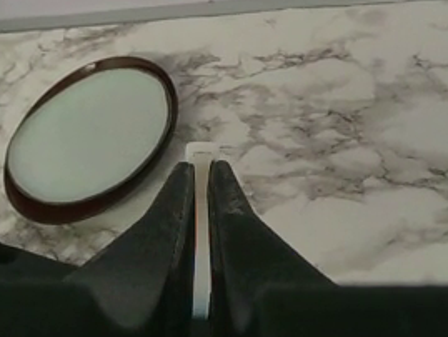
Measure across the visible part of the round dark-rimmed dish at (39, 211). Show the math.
Actual span ~ 20.0 cm
Opposite edges: (18, 212), (161, 69)
Apparent span = sqrt((161 - 18)**2 + (212 - 69)**2) = 202 px
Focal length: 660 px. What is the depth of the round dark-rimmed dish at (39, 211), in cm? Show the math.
Depth = focal length * actual span / apparent span = 660 * 20.0 / 202 = 65.3 cm
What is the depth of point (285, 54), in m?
0.66
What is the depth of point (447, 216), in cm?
48.6
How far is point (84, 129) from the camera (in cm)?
68.3
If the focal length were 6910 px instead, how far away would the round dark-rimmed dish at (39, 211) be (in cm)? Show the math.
Depth = focal length * actual span / apparent span = 6910 * 20.0 / 202 = 684.2 cm
